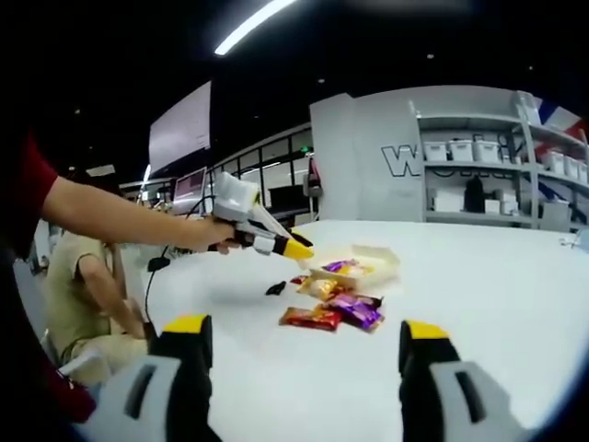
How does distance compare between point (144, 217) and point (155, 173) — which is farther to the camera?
point (155, 173)

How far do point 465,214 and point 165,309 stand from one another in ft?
7.642

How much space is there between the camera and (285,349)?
0.670 feet

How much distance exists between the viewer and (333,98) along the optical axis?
2.403m

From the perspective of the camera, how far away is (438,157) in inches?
62.24

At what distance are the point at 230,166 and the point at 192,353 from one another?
5706 millimetres

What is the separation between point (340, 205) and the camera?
272.4cm

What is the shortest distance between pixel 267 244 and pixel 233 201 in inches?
3.46

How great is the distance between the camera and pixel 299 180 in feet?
12.665

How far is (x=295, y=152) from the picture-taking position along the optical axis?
12.345ft

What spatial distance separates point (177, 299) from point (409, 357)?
411 millimetres

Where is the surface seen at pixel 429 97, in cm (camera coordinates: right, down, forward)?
(174.6, -188.1, 176.9)

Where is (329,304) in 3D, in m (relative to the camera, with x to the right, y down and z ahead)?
(0.039, 0.106, 0.272)

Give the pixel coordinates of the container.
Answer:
[373, 262]

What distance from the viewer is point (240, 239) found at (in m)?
0.297

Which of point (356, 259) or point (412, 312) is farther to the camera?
point (356, 259)

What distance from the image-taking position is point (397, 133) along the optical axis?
220.5 cm

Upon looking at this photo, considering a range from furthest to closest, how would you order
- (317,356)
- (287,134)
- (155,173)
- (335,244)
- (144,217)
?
(287,134) → (155,173) → (335,244) → (144,217) → (317,356)
